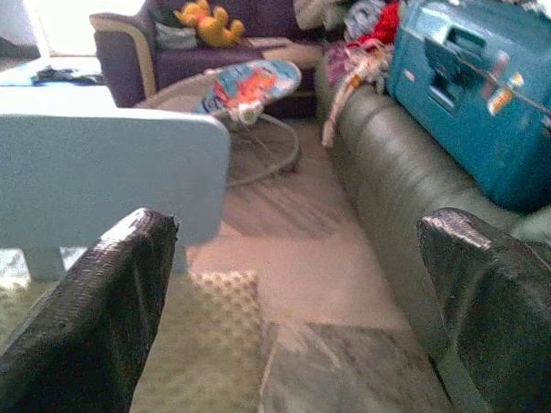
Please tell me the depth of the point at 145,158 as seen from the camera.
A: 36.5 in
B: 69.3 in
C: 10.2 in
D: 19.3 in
D
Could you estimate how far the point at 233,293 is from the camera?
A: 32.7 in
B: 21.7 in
B
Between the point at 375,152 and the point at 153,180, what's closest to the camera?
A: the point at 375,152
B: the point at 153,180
B
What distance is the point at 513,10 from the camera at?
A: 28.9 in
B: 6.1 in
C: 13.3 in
A
